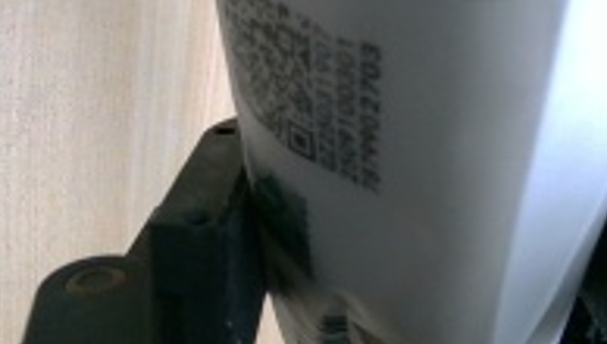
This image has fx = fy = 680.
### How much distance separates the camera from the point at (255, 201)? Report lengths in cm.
~8.5 cm

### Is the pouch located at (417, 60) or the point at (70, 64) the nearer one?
The pouch located at (417, 60)

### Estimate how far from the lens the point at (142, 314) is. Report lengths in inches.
~2.6 in

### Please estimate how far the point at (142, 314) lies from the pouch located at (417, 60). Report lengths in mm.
~35 mm

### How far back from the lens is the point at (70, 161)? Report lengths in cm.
~20.5 cm

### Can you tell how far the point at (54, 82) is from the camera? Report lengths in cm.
~19.3 cm

